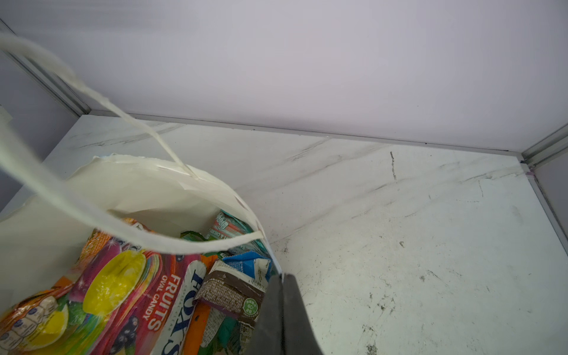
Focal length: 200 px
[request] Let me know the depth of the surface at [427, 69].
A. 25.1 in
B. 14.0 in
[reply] B.
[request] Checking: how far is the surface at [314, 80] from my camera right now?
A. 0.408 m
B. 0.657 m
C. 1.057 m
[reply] A.
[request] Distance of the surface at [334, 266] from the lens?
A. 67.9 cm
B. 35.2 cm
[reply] B.
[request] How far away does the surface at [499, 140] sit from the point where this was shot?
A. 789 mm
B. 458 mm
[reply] B.
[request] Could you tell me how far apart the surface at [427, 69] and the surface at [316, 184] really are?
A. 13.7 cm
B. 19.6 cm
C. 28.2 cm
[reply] C.
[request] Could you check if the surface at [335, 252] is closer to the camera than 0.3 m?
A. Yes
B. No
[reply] B.
